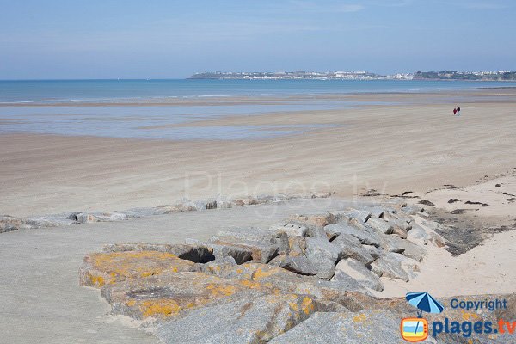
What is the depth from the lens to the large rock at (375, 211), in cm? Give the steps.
Opposite edges: (366, 208), (384, 211)
Physical size across the line of sight ≈ 34.5 cm
Size in the image = √((384 - 366)² + (211 - 208)²) = 18 px
Focal length ≈ 640 px
Depth = focal length × physical size / size in the image = 640 × 34.5 / 18 = 1226.7 cm
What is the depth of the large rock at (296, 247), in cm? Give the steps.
Opposite edges: (296, 236), (296, 256)
Physical size across the line of sight ≈ 26.9 cm
Size in the image = 256 - 236 = 20 px
Depth = focal length × physical size / size in the image = 640 × 26.9 / 20 = 860.8 cm
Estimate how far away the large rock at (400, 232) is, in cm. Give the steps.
Opposite edges: (392, 228), (407, 235)
Physical size across the line of sight ≈ 28.1 cm
Size in the image = √((407 - 392)² + (235 - 228)²) = 17 px
Depth = focal length × physical size / size in the image = 640 × 28.1 / 17 = 1057.9 cm
